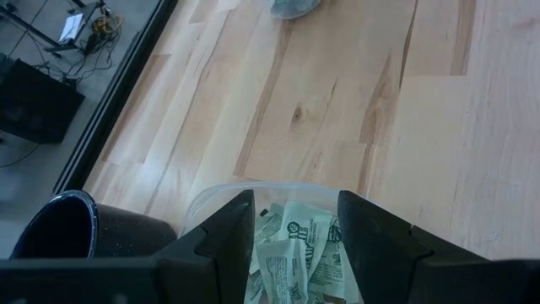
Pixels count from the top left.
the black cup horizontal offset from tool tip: left: 17.6 cm
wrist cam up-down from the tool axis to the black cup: down: 8.2 cm
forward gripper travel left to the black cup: 9.8 cm
